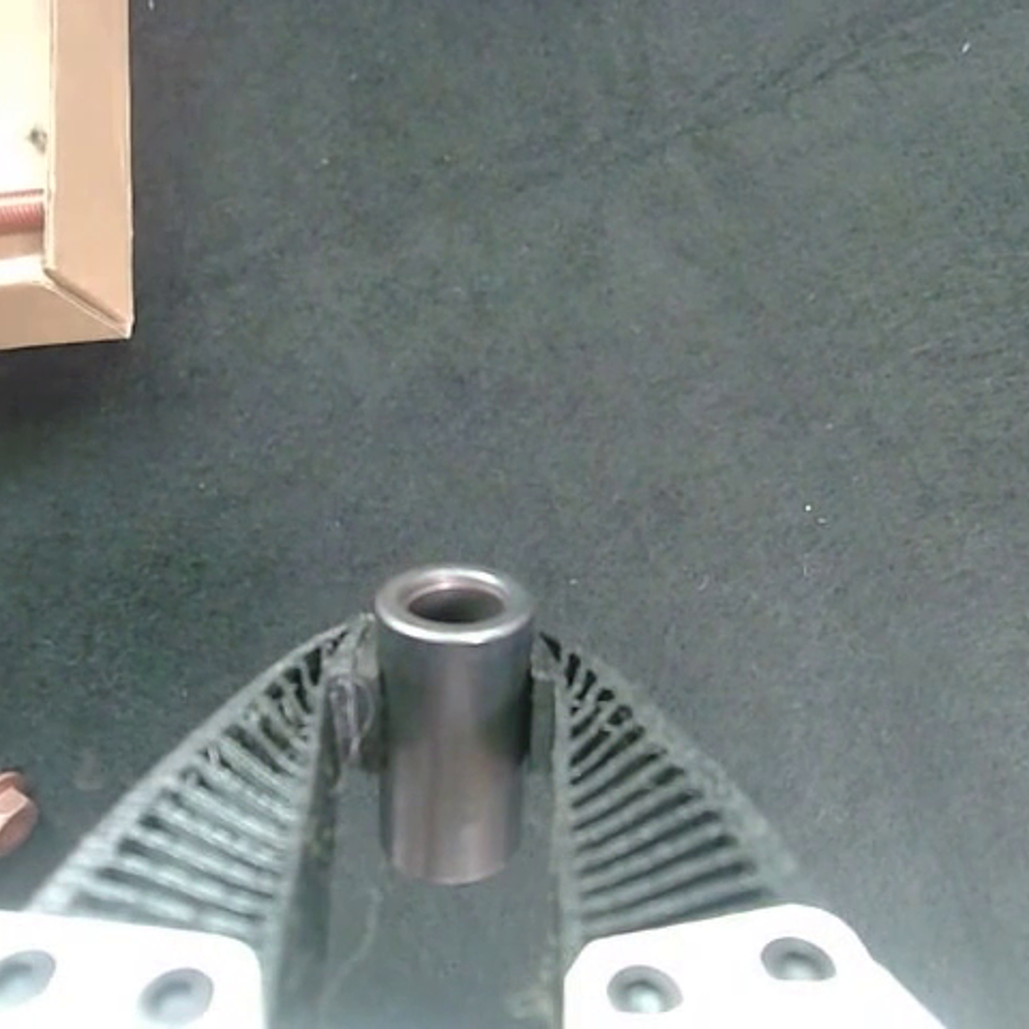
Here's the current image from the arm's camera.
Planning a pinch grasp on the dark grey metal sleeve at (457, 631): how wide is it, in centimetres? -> About 1.9 centimetres across.
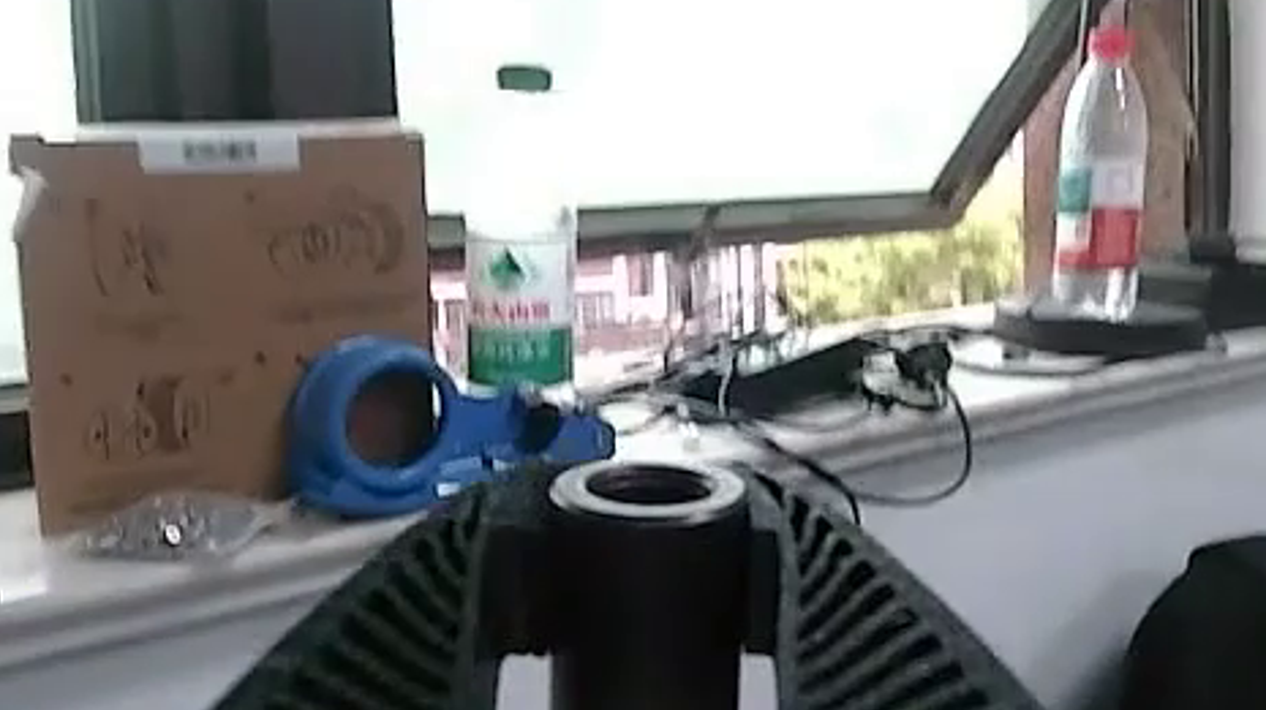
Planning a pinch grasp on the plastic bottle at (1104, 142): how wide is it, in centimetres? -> About 5.7 centimetres across.
